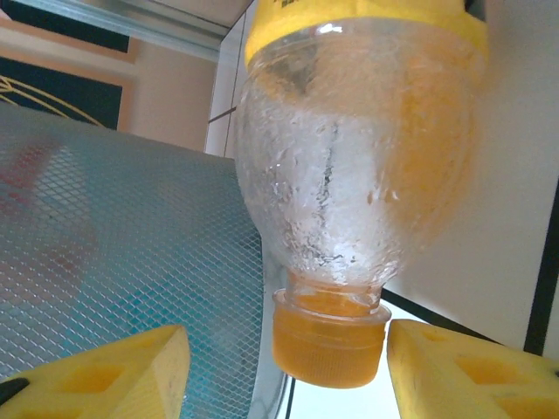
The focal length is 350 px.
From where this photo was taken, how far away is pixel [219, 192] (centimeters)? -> I'd estimate 19.2 cm.
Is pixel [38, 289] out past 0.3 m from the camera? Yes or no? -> No
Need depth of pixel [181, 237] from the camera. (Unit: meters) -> 0.163 m, roughly.
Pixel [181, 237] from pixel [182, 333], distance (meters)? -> Just about 0.080 m.
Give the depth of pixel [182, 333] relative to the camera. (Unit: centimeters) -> Roughly 8.9 cm from the viewpoint.
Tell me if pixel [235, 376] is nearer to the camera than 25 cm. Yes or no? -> Yes
